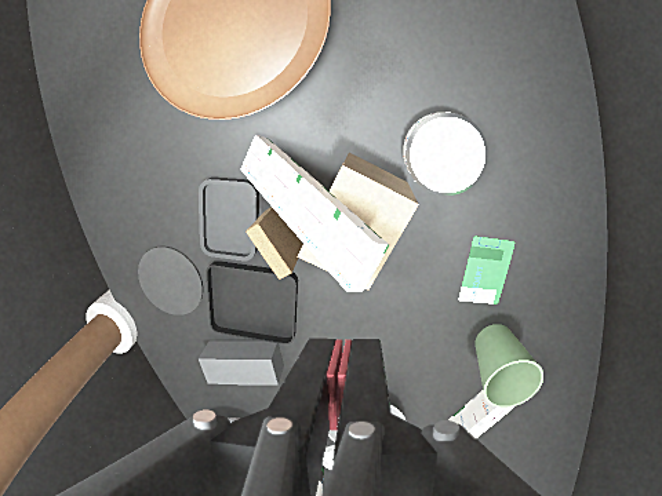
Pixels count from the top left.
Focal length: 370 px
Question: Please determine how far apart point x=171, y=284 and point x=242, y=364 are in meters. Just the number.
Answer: 0.141

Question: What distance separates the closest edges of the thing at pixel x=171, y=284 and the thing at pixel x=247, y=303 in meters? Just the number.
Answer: 0.012

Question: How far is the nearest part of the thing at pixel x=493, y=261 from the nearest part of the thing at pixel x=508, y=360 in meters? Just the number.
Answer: 0.032

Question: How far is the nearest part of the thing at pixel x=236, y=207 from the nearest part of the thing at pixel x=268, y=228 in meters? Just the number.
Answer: 0.008

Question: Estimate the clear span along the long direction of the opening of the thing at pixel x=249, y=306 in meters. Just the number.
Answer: 0.111

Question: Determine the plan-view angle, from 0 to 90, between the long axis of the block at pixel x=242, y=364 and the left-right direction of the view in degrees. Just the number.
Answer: 7

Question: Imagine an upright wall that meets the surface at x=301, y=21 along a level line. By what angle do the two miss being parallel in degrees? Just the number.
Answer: 89

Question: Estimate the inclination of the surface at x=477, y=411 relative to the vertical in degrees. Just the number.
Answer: 1

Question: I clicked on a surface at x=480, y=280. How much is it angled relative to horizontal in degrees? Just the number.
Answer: 0

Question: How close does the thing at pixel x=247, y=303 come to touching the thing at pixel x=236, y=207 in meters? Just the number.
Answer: 0.010

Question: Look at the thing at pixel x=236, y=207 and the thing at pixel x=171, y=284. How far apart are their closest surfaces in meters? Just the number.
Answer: 0.032

